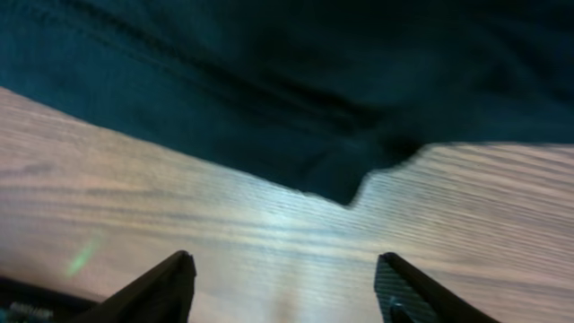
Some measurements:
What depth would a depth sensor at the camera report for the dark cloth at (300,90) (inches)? 5 inches
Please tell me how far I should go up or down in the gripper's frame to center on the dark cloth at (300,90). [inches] 2 inches up
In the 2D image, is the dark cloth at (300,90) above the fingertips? yes
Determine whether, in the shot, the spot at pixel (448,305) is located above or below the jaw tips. below
